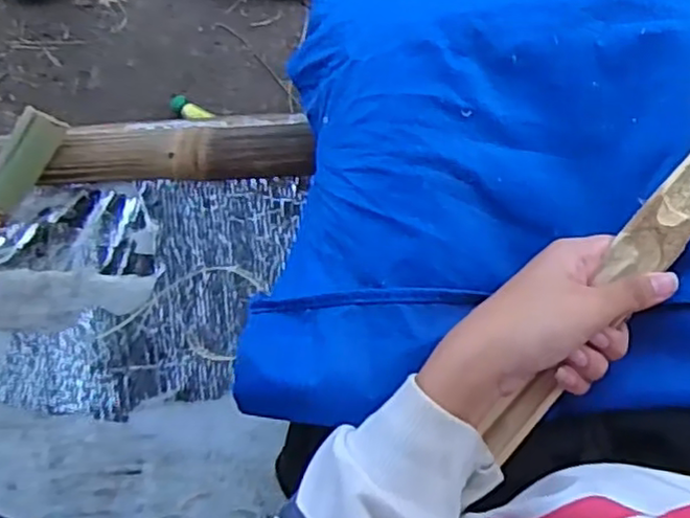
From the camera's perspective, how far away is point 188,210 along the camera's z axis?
0.565 m

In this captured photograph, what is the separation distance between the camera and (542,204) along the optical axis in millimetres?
393

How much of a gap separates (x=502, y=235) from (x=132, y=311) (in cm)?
32.6

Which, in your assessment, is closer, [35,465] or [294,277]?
[294,277]

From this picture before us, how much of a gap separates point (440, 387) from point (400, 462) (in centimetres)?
3.9

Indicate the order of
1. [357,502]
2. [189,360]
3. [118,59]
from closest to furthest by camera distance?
[357,502] < [189,360] < [118,59]

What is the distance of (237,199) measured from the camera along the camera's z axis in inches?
21.78

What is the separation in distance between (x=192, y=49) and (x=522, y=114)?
0.840 m

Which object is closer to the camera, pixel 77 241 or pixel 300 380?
pixel 300 380

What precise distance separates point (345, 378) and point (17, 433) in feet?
1.175

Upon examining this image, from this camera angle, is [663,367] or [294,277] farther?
[294,277]

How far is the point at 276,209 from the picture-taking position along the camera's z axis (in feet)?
1.797

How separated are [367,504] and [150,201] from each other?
1.060 ft

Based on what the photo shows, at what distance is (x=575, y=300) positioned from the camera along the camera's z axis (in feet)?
1.120

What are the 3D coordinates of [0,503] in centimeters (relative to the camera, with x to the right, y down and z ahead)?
(-27.0, 19.3, 65.0)

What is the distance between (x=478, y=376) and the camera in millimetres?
346

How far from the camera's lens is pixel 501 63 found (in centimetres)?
39.0

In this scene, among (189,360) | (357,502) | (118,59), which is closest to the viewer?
(357,502)

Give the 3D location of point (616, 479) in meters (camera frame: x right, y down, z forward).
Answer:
(0.139, 0.112, 0.343)

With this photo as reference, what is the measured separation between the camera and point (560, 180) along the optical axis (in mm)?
390

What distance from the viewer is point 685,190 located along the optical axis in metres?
0.355

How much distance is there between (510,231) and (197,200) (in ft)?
0.881

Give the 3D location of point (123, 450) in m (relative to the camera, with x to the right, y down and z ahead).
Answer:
(-0.169, 0.148, 0.612)
